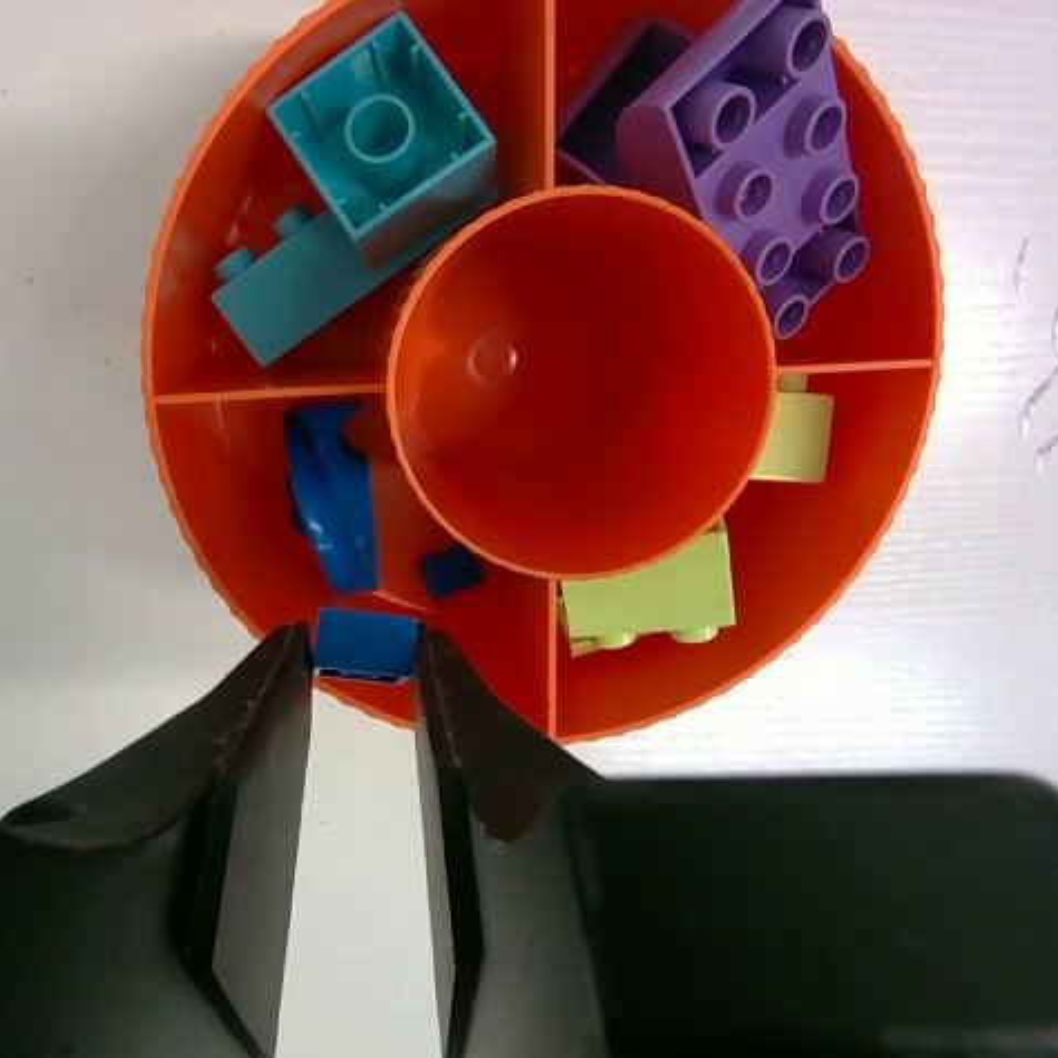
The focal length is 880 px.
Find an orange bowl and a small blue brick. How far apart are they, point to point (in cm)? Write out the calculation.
Orange bowl: at (869, 344), depth ≈ 17.3 cm
Small blue brick: at (362, 646), depth ≈ 14.3 cm
Difference in the image plane ≈ 11.5 cm
Depth difference = 17.3 - 14.3 = 3.0 cm
Straight-line distance = √(difference in the image plane² + depth difference²) = √(11.5² + 3.0²) = 11.9 cm
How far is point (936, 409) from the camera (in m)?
0.263
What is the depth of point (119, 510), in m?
0.258
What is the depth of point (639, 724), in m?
0.181
